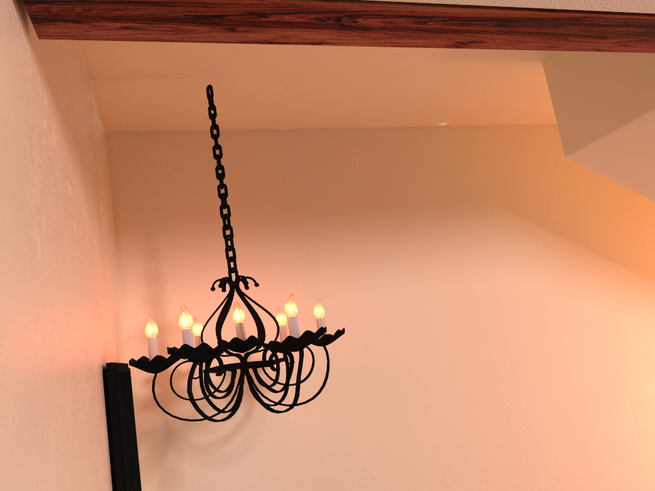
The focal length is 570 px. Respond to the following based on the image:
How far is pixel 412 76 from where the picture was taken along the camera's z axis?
1998mm

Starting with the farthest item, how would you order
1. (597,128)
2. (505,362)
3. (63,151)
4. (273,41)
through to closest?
1. (505,362)
2. (597,128)
3. (63,151)
4. (273,41)

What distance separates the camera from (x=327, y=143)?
2335 mm

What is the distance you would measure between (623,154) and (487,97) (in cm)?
63

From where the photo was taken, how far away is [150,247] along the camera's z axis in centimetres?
206

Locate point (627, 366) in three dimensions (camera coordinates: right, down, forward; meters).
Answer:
(1.31, 0.43, 2.47)

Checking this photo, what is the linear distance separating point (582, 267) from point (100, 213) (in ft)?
6.54

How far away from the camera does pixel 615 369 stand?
245 centimetres

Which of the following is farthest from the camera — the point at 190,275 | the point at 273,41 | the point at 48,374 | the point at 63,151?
the point at 190,275

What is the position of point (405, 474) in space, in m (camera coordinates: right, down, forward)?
(0.29, 0.78, 2.15)

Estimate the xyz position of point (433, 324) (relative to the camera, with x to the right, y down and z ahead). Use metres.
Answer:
(0.43, 0.23, 2.28)

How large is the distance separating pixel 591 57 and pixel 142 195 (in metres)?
1.60

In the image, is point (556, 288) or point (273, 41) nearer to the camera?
point (273, 41)

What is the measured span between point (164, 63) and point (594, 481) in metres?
2.28

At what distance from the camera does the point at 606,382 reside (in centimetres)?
243

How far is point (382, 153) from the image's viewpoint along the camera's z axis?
2387 mm

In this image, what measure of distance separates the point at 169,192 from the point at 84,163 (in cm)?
72

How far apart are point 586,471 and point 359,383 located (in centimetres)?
104

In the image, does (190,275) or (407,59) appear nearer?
(407,59)

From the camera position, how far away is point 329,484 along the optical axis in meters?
2.08

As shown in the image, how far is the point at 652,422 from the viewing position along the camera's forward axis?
2450 mm

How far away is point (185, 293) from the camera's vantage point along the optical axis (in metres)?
2.06

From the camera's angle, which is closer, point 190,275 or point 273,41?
point 273,41
